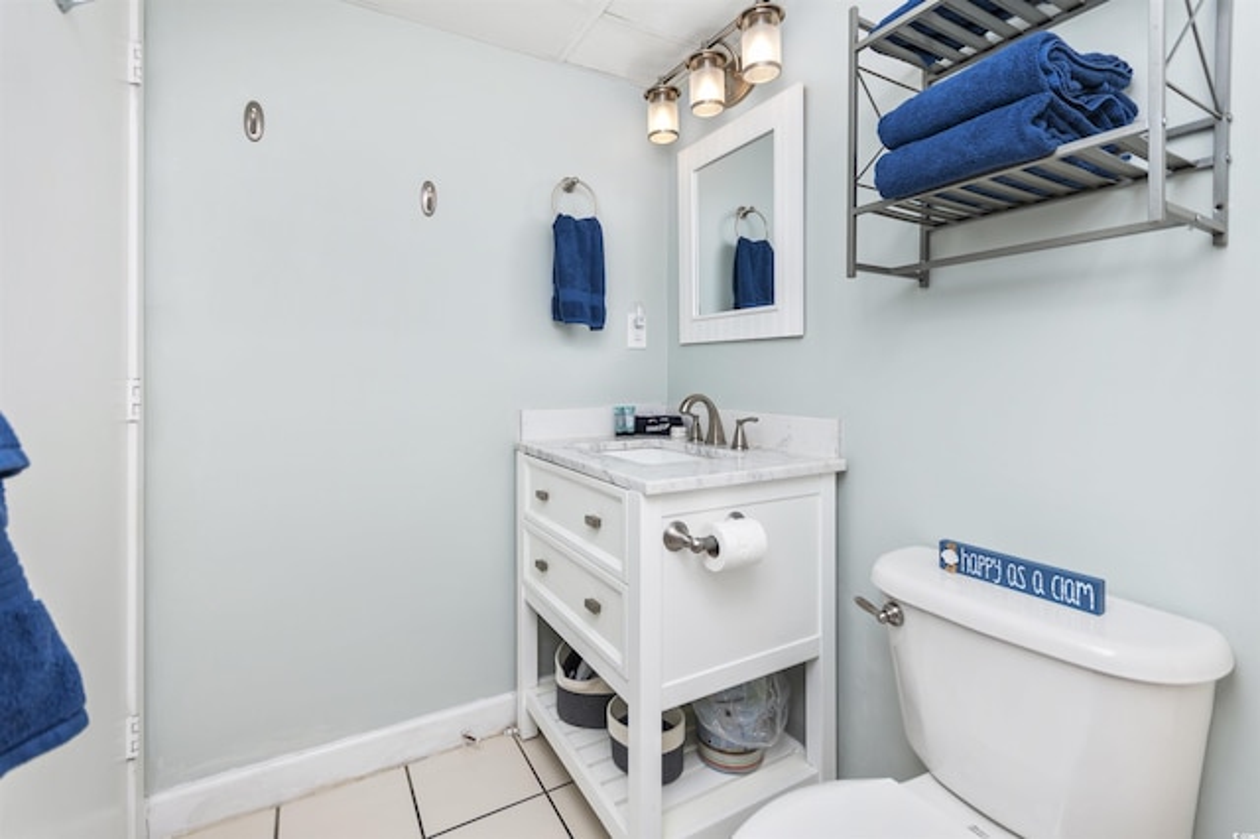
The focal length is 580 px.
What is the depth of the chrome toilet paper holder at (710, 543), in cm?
116.7
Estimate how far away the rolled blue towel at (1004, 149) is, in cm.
85.8
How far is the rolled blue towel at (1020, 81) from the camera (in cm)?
85.1
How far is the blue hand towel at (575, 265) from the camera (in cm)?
180.4
